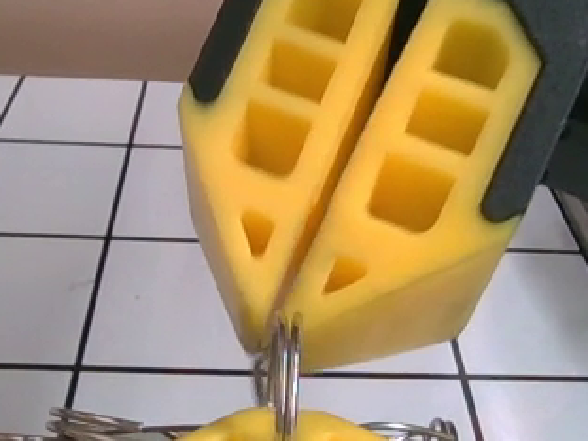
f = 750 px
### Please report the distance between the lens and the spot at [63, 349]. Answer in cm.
roughly 39.3 cm

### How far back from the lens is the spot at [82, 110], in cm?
roughly 56.6 cm

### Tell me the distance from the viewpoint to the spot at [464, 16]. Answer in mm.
roughly 115 mm

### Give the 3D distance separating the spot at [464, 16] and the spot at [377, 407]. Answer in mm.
roughly 294 mm

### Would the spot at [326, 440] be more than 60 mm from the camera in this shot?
yes

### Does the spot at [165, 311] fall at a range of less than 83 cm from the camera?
yes

